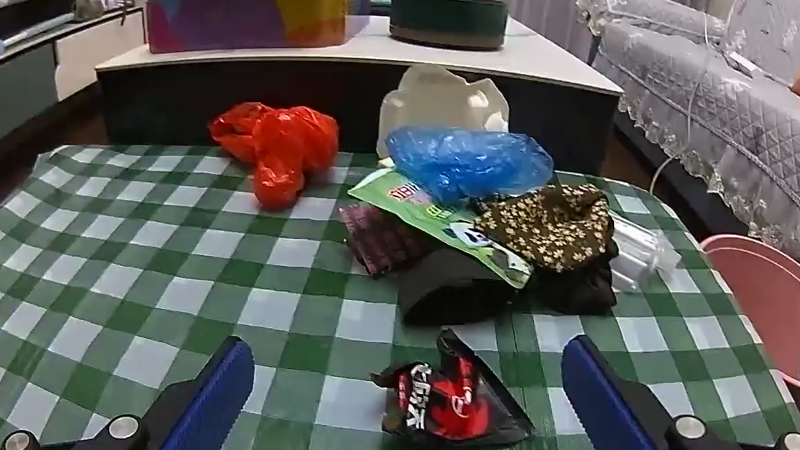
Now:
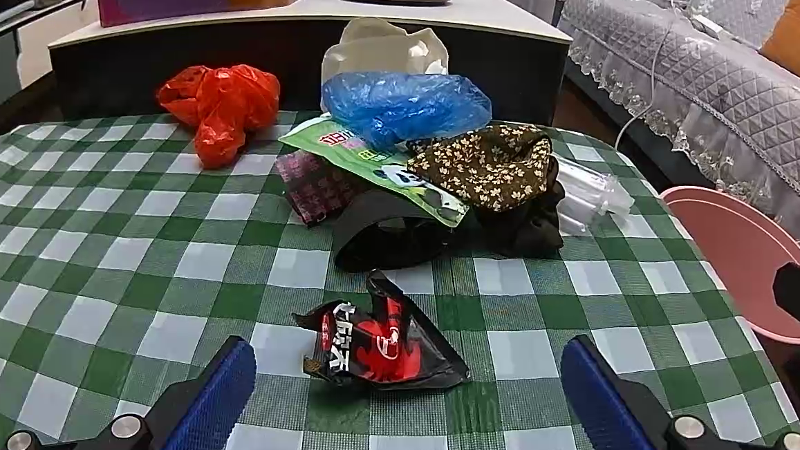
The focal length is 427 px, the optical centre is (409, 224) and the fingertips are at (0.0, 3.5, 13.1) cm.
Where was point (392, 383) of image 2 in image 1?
[463, 439]
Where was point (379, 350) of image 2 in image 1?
[454, 409]
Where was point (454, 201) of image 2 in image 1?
[520, 261]
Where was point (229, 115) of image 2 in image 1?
[289, 157]
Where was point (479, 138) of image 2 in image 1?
[542, 198]
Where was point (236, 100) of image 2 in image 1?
[296, 142]
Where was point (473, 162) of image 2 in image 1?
[536, 222]
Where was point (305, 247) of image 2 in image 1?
[371, 299]
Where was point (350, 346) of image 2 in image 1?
[426, 405]
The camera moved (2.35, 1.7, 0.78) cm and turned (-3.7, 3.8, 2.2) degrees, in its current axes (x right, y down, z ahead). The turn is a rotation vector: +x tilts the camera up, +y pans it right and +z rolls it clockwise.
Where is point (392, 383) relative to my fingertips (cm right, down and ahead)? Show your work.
Match in image 1: (463, 439)
Lens distortion: too large to triangulate
Depth ≈ 17.6 cm
Right of the camera ≈ -0.8 cm
Down from the camera ≈ 6.9 cm
From the fingertips = (right, down, depth) − fingertips = (-0.8, 6.9, 17.6) − (0.0, 3.5, 13.1) = (-0.8, 3.4, 4.5) cm
Between the fingers? no
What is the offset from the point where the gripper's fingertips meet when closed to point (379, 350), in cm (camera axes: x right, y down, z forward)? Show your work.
Match in image 1: (454, 409)
Lens distortion: too large to triangulate
Depth ≈ 17.6 cm
Right of the camera ≈ -1.3 cm
Down from the camera ≈ 5.4 cm
From the fingertips = (right, down, depth) − fingertips = (-1.3, 5.4, 17.6) − (0.0, 3.5, 13.1) = (-1.3, 1.9, 4.5) cm
Between the fingers? no
